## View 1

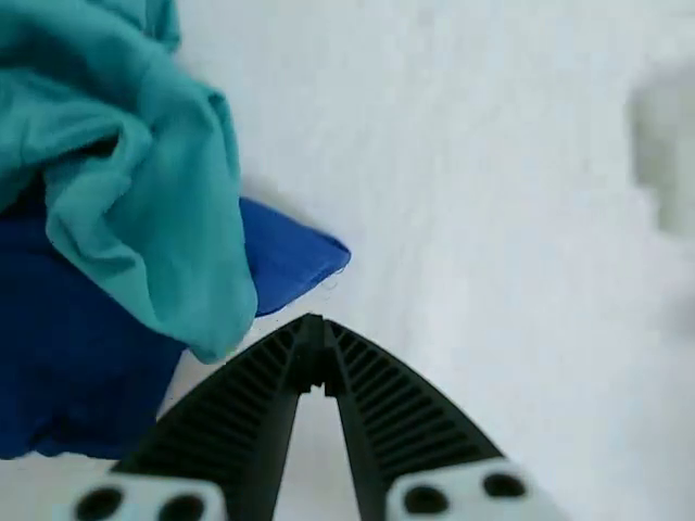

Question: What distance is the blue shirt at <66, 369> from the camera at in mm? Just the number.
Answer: 197

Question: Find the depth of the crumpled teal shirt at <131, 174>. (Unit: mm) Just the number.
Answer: 145

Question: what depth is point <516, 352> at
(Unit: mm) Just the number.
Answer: 205

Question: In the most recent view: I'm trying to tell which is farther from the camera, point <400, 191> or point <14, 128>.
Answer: point <400, 191>

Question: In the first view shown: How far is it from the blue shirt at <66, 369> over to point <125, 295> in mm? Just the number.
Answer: 90

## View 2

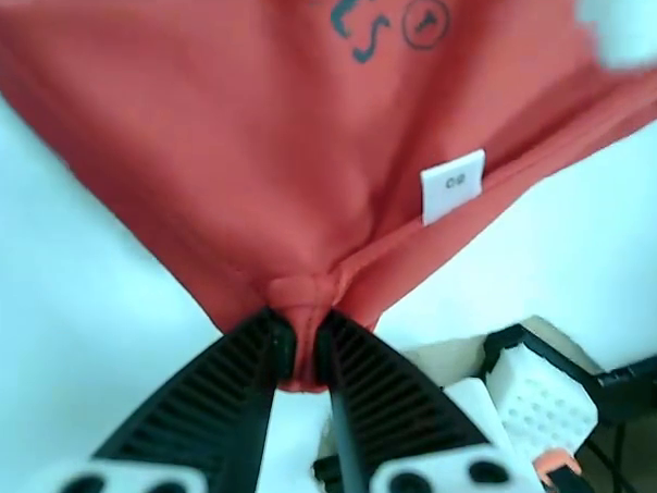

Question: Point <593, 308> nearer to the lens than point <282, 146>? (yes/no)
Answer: No

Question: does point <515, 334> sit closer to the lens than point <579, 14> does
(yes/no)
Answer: No

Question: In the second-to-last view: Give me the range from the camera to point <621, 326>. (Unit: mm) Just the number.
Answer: 199

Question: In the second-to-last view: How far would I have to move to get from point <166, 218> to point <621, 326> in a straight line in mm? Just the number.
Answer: 177

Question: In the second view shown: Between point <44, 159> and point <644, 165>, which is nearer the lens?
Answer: point <44, 159>

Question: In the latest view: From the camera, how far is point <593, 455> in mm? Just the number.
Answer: 259

